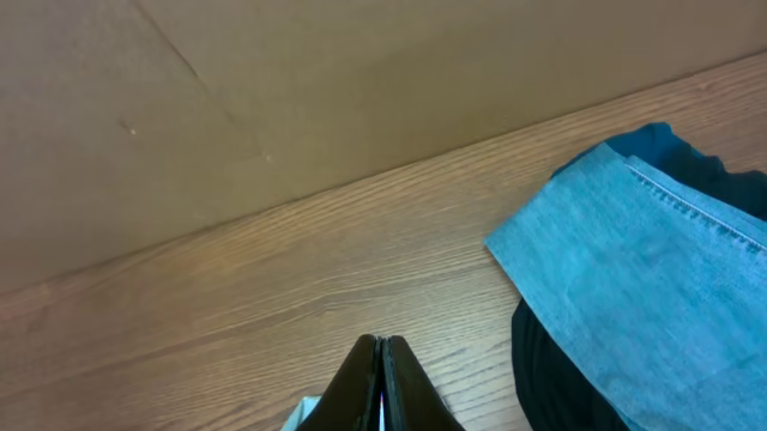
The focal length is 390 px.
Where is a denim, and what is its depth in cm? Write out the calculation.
Location: (632, 259)
Edges: (581, 370), (753, 218)
Span in pixels = √((753 - 581)² + (370 - 218)²) = 230 px
Real span ≈ 20.9 cm
Depth = focal length × real span / span in pixels = 390 × 20.9 / 230 = 35.4 cm
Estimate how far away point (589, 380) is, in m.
0.355
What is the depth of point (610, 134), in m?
0.493
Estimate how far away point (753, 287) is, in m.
0.333
